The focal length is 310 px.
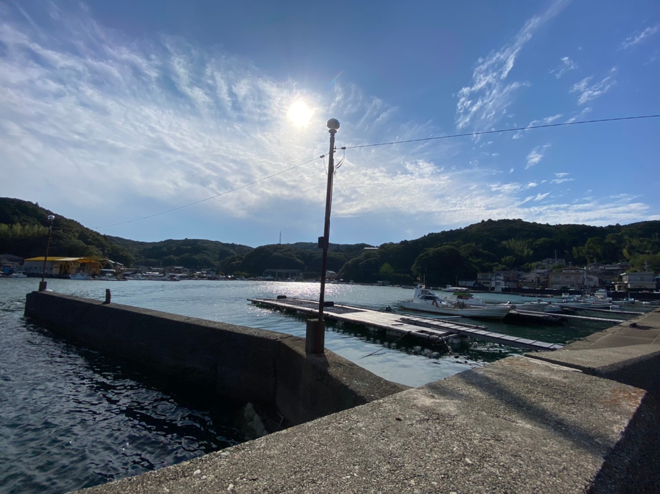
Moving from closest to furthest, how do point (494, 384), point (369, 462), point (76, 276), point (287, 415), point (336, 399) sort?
point (369, 462)
point (494, 384)
point (336, 399)
point (287, 415)
point (76, 276)

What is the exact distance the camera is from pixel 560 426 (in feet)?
8.76

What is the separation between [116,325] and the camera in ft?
37.0

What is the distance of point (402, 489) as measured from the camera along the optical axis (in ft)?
5.96

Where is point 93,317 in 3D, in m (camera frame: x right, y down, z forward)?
(-9.45, 2.83, 12.40)

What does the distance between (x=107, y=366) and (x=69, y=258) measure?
85824 mm

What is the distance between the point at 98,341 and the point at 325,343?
9.14 meters

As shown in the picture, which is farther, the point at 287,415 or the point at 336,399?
the point at 287,415

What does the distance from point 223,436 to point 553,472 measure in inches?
214

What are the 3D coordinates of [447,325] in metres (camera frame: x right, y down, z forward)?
(6.54, 4.35, 17.20)

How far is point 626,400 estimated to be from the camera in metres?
3.28

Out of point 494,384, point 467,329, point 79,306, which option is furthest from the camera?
point 467,329

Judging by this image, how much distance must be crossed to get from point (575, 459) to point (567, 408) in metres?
1.16

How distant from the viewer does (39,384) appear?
24.6 feet

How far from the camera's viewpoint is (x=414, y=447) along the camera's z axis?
229 cm

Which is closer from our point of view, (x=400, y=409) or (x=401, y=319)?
(x=400, y=409)

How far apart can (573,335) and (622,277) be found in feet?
255

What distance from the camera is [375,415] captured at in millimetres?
2900

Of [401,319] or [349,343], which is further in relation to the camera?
[401,319]

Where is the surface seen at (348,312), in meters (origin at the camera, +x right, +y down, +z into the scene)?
(1.37, 4.74, 22.30)

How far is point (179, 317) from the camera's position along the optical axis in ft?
32.2

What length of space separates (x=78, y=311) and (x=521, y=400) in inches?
653

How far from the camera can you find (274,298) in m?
39.8
